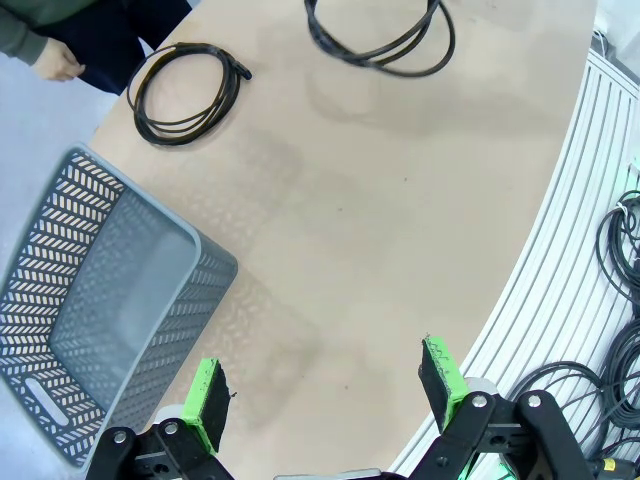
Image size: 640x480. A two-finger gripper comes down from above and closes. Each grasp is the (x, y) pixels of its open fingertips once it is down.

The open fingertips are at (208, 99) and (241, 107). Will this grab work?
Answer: Yes

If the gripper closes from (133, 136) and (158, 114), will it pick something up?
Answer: Yes

